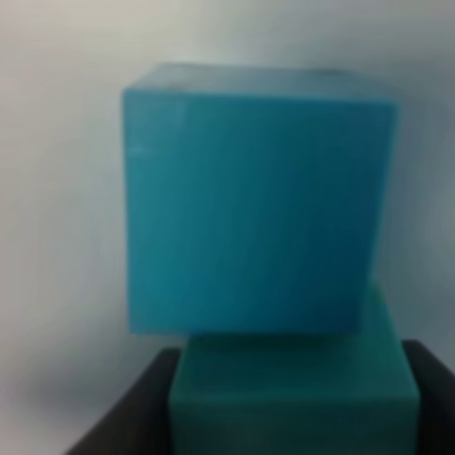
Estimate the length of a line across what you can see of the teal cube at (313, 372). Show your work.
Physical span ≈ 4.5 cm
Endpoints: (176, 372), (411, 372)
Span in the image = 411 - 176 = 235 px
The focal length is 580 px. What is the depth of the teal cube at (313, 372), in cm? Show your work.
Depth = focal length * physical span / span in the image = 580 * 4.5 / 235 = 11.1 cm
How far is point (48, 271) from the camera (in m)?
0.132
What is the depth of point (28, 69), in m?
0.115
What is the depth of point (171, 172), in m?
0.091
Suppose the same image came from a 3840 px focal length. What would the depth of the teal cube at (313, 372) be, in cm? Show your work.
Depth = focal length * physical span / span in the image = 3840 * 4.5 / 235 = 73.5 cm
